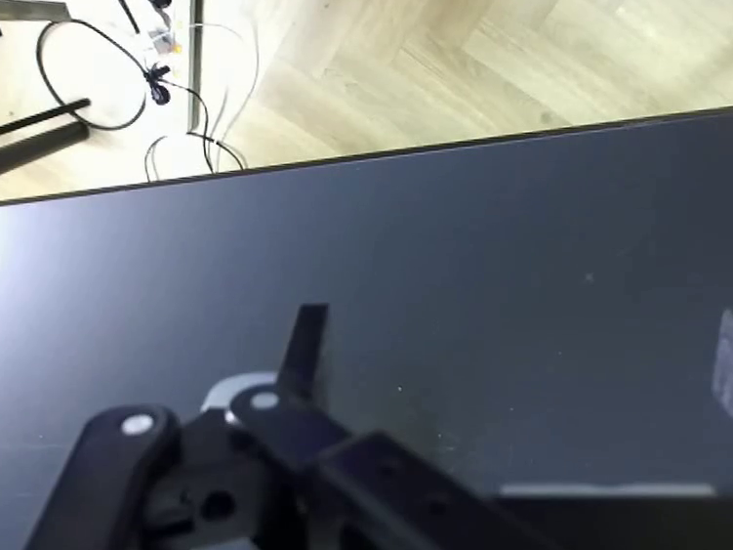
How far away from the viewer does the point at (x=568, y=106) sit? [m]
1.35 metres
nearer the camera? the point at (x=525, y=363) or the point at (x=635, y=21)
The point at (x=525, y=363)
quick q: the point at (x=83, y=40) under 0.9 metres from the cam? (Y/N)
N
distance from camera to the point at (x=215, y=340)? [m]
0.65 metres
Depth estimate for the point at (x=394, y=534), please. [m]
0.08 metres
